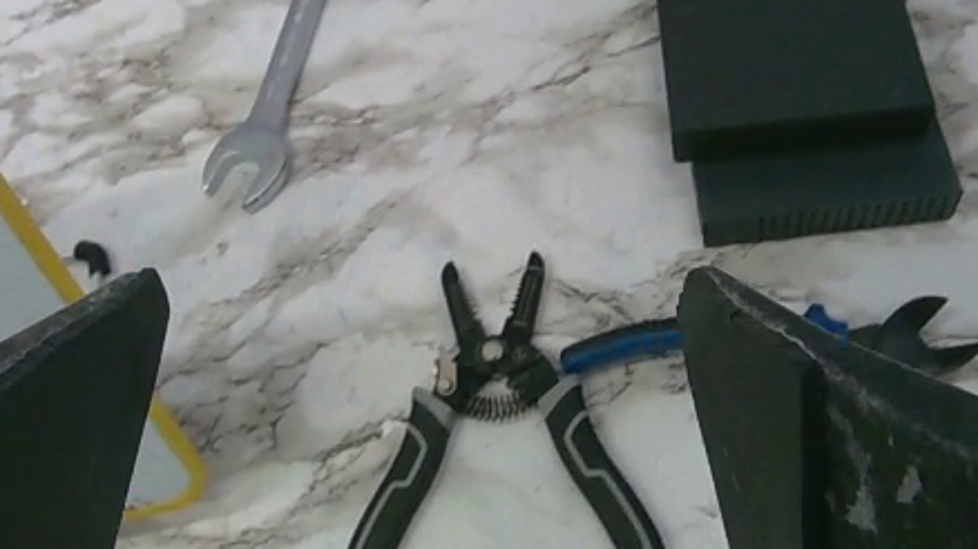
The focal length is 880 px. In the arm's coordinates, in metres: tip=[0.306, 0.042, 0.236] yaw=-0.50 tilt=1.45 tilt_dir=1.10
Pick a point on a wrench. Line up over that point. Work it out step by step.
Wrench: pixel (255, 143)
Spot straight below the gripper: (593, 541)
Gap right in the picture: about -0.160 m
Gap up in the picture: about 0.207 m
Picture right, in the arm's axes = (cos(yaw), sin(yaw)) = (cos(-0.50), sin(-0.50)) = (0.878, -0.479)
Picture up, in the arm's axes = (-sin(yaw), cos(yaw)) = (0.479, 0.878)
Move = gap right * picture right + gap up * picture up = -0.160 * (0.878, -0.479) + 0.207 * (0.479, 0.878) = (-0.041, 0.258) m
New position = tip + move = (0.306, 0.042) + (-0.041, 0.258) = (0.265, 0.300) m
Distance to move = sqrt((-0.041)^2 + 0.258^2) = 0.261 m
Already lined up (within 0.02 m)? 0.261 >= 0.02, so no
